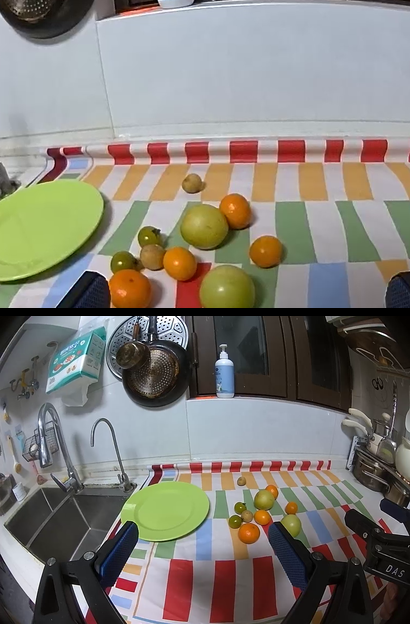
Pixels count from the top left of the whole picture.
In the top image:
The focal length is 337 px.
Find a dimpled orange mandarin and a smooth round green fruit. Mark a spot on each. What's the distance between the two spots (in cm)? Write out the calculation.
Dimpled orange mandarin: pixel (130, 291), depth ~ 27.2 cm
Smooth round green fruit: pixel (227, 291), depth ~ 26.2 cm
Offset in the image plane ~ 8.8 cm
Depth offset = 27.2 - 26.2 = 1.0 cm
Distance = sqrt(offset in the image plane**2 + depth offset**2) = sqrt(8.8**2 + 1.0**2) = 8.9 cm
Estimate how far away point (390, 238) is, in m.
0.36
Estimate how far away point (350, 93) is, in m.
0.50
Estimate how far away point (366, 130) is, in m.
0.52
